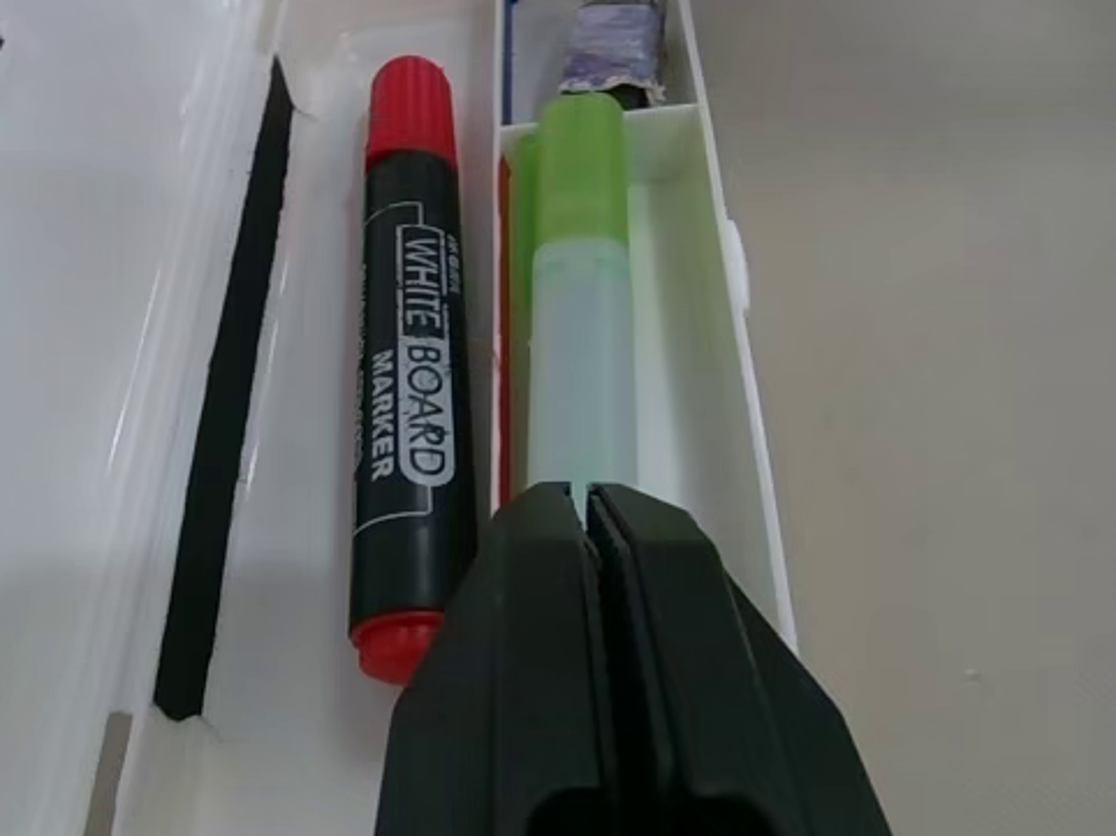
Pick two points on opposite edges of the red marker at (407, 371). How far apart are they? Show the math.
True span: about 1.6 cm
Edges: (362, 370), (466, 373)
Apparent span = sqrt((466 - 362)^2 + (373 - 370)^2) = 104 px
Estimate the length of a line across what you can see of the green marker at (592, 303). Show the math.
True span: about 1.5 cm
Edges: (531, 303), (630, 303)
Apparent span = 630 - 531 = 99 px
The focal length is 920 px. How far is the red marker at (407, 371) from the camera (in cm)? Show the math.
Depth = focal length * true span / apparent span = 920 * 1.6 / 104 = 14.2 cm
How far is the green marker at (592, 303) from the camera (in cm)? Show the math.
Depth = focal length * true span / apparent span = 920 * 1.5 / 99 = 13.9 cm
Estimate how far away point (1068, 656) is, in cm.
12.0
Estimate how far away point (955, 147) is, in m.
0.167
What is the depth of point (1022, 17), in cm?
18.2
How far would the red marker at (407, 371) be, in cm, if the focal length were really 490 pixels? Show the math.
Depth = focal length * true span / apparent span = 490 * 1.6 / 104 = 7.5 cm
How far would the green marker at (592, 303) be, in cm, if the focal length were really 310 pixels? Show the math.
Depth = focal length * true span / apparent span = 310 * 1.5 / 99 = 4.7 cm
